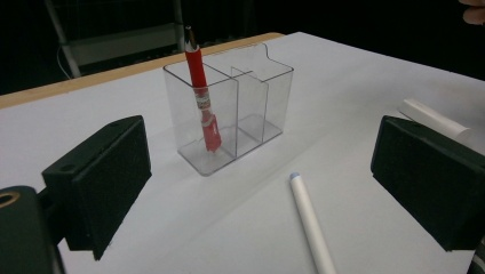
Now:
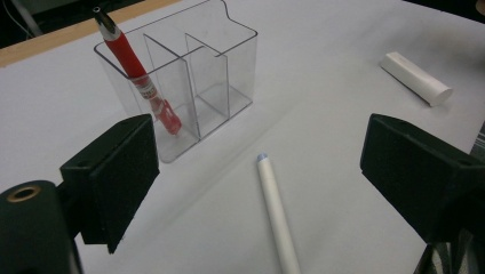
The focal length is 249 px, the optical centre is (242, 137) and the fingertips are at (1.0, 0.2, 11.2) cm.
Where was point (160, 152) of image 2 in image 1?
[198, 166]
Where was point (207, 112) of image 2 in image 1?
[242, 137]
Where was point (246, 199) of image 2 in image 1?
[280, 212]
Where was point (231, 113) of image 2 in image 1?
[264, 139]
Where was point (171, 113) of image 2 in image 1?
[215, 129]
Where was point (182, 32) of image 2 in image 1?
[229, 66]
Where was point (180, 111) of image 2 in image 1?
[221, 132]
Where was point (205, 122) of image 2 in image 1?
[240, 145]
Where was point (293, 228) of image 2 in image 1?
[328, 241]
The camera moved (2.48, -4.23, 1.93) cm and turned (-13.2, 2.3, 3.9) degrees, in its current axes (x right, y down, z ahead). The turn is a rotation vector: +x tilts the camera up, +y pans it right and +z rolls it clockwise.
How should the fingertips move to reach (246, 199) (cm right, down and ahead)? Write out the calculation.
Same point in image 1: (280, 212)
Lens distortion: small
Without the rotation = (280, 212) rotated by (13.2, -2.3, -3.9) degrees = (271, 150)
Parallax in y = 150 - 199 = -49 px
Pixels from centre = 150 - 137 = 13 px
Depth = (focal length * move down - pixels from centre * move ahead) / parallax = (249 * (-4.23) - 13 * 1.93) / (-49) = (-1053.27 - 25.09) / (-49) = -1078.36 / (-49) = 22.0 cm
Right of the camera = (x - centre x) * depth / focal length = (246 - 242) * 22.0 / 249 = 0.4 cm
Down from the camera = (y - centre y) * depth / focal length = (199 - 137) * 22.0 / 249 = 5.5 cm
Offset = (right, down, depth) - fingertips = (0.4, 5.5, 22.0) - (1.0, 0.2, 11.2) = (-0.6, 5.3, 10.8) cm
If I closed now, would that point be between the fingertips? no
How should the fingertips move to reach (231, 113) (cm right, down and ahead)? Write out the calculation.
Same point in image 1: (264, 139)
Lens distortion: small
Without the rotation = (264, 139) rotated by (13.2, -2.3, -3.9) degrees = (252, 80)
Parallax in y = 80 - 113 = -33 px
Pixels from centre = 80 - 137 = -57 px
Depth = (focal length * move down - pixels from centre * move ahead) / parallax = (249 * (-4.23) - (-57) * 1.93) / (-33) = (-1053.27 - (-110.01)) / (-33) = -943.26 / (-33) = 28.6 cm
Right of the camera = (x - centre x) * depth / focal length = (231 - 242) * 28.6 / 249 = -1.3 cm
Down from the camera = (y - centre y) * depth / focal length = (113 - 137) * 28.6 / 249 = -2.8 cm
Offset = (right, down, depth) - fingertips = (-1.3, -2.8, 28.6) - (1.0, 0.2, 11.2) = (-2.3, -3.0, 17.4) cm
If I closed now, would that point be between the fingertips? no
